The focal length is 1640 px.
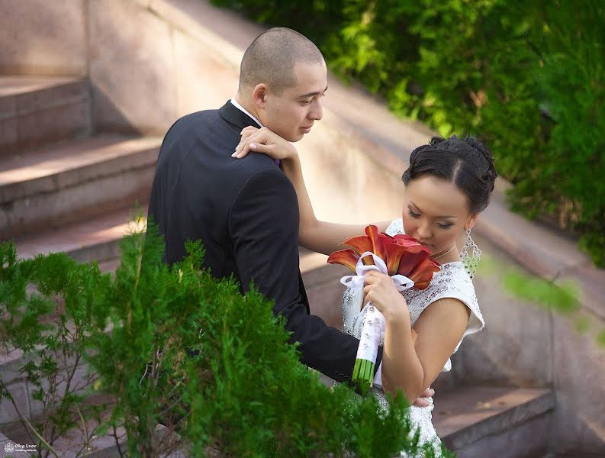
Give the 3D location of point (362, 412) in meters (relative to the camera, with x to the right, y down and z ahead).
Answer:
(0.13, 0.41, 3.62)

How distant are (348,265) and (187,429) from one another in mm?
1803

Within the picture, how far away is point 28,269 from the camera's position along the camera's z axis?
4803mm

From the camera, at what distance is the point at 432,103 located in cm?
1142

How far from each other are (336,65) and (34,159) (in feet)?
8.01

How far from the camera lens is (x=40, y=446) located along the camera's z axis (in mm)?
4701

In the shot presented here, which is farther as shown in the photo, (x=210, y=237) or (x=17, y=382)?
(x=17, y=382)

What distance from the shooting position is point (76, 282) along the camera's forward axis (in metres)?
4.54

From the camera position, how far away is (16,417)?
24.5 ft

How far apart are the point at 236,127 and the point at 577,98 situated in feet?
13.9

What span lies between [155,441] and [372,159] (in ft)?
21.8

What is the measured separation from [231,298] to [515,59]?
7.08m

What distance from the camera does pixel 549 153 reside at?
10291 millimetres

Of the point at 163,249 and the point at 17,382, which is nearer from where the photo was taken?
the point at 163,249

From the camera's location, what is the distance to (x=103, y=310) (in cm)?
376

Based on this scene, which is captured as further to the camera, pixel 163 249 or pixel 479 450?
pixel 479 450

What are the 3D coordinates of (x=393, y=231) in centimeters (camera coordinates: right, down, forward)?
(36, 1, 650)

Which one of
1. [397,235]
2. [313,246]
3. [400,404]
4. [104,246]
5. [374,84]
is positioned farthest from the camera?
[374,84]

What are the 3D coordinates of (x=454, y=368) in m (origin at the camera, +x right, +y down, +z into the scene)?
(0.99, 0.91, 10.66)

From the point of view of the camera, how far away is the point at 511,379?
34.3ft

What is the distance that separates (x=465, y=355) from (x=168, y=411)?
21.9 ft

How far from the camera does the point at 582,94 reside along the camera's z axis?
961 centimetres

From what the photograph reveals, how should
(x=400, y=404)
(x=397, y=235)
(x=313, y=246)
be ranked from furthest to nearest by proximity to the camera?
(x=313, y=246) → (x=397, y=235) → (x=400, y=404)
